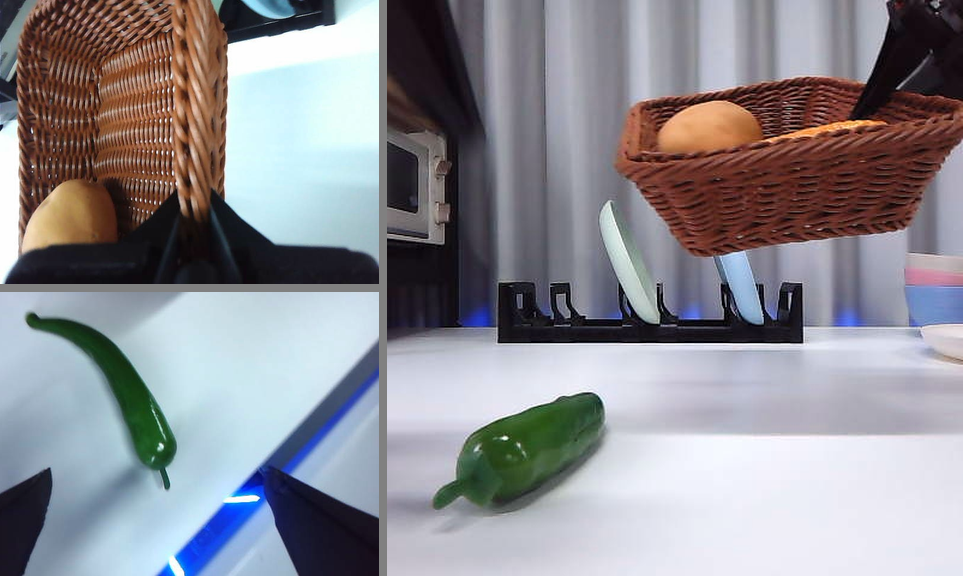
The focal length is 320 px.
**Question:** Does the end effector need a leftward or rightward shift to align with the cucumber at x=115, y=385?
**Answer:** left

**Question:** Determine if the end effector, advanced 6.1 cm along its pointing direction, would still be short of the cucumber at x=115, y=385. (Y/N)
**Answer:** Y

